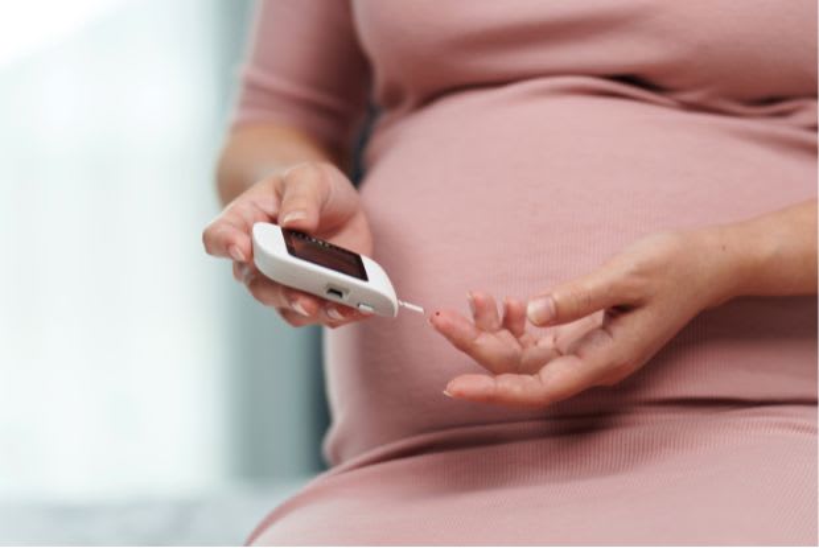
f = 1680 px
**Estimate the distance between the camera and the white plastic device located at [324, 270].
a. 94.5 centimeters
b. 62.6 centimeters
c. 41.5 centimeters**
a.

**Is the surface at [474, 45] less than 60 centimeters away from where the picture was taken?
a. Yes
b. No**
b.

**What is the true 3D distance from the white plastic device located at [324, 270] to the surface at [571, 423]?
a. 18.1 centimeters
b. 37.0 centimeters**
a.

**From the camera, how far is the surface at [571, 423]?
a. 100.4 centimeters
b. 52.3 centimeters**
a.

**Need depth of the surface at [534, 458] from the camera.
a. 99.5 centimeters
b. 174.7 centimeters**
a.

